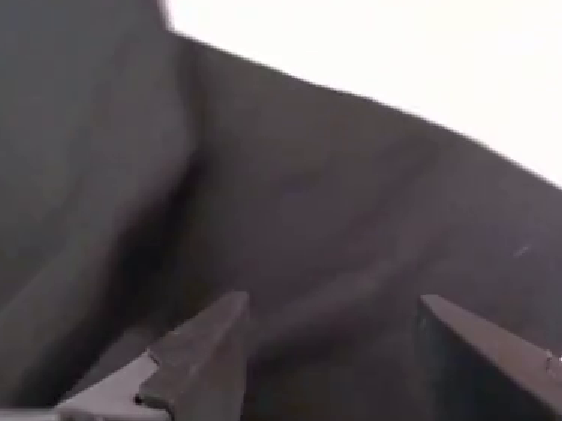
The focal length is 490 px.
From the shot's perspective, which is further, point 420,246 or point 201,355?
point 420,246

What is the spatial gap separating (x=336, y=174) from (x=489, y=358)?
0.132 meters

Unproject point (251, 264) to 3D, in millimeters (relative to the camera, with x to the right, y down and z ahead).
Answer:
(-12, 22, 195)

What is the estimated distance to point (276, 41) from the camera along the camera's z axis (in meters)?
0.212

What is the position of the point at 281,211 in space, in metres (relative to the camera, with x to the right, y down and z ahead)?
(0.000, 0.001, 0.198)

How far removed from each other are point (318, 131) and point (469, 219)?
0.231ft

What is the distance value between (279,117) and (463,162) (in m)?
0.077

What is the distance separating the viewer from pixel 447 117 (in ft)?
0.656

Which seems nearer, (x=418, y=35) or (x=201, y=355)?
(x=201, y=355)

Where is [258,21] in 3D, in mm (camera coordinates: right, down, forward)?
(-10, -81, 214)

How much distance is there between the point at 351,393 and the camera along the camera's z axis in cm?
18.2

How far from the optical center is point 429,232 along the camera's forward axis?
0.631 feet

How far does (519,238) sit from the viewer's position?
190 mm

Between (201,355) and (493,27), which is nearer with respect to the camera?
(201,355)

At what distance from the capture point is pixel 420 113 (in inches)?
7.92

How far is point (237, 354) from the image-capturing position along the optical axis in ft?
0.297

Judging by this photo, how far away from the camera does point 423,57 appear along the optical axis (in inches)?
8.03

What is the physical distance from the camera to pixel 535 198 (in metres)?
0.191

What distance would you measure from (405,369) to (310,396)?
1.48 inches

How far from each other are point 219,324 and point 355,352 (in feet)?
0.374
